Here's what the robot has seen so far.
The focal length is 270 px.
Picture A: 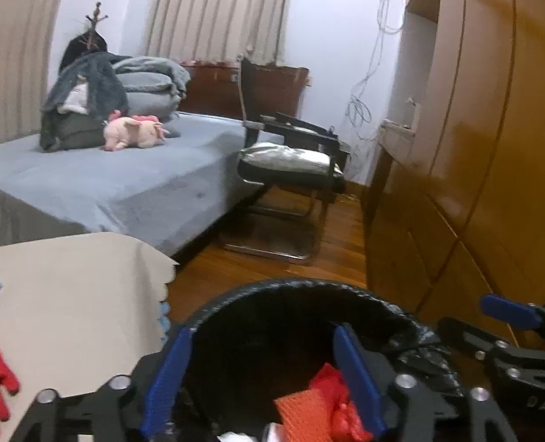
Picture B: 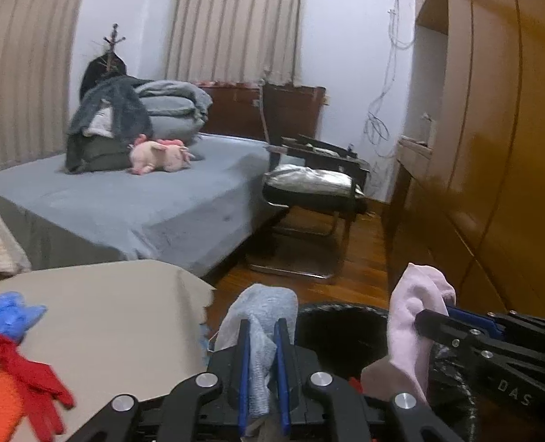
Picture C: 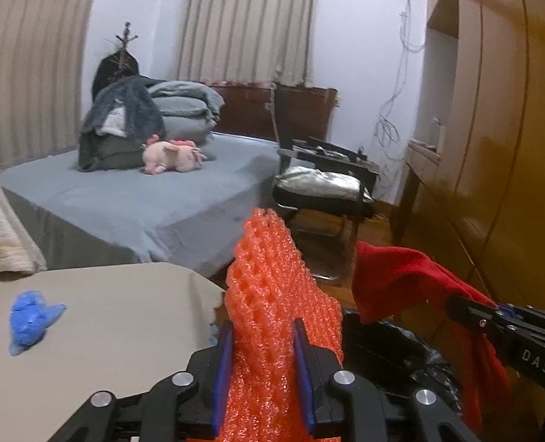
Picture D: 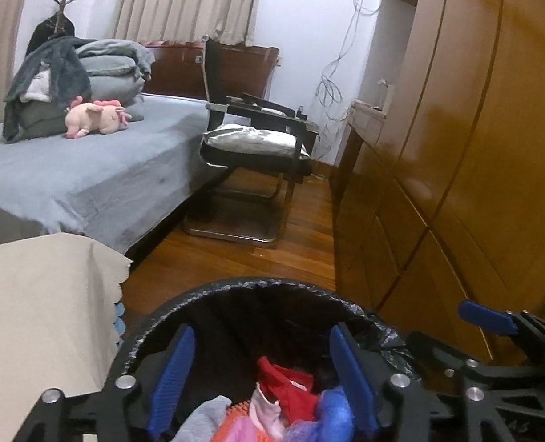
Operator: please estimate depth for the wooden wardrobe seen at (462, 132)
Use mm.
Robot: 463 mm.
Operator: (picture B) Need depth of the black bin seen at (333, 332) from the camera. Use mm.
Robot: It's about 376 mm away.
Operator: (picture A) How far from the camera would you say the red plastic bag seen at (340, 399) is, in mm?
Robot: About 293 mm from the camera.
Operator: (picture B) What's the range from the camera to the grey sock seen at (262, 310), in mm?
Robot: 112 mm.
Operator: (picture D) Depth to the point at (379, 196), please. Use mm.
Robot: Close to 954 mm.
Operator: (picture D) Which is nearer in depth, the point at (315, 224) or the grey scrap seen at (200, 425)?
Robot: Should be the grey scrap seen at (200, 425).
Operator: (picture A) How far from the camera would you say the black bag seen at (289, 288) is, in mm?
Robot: 343 mm, roughly.
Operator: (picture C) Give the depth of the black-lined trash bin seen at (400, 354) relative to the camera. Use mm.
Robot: Depth: 365 mm.
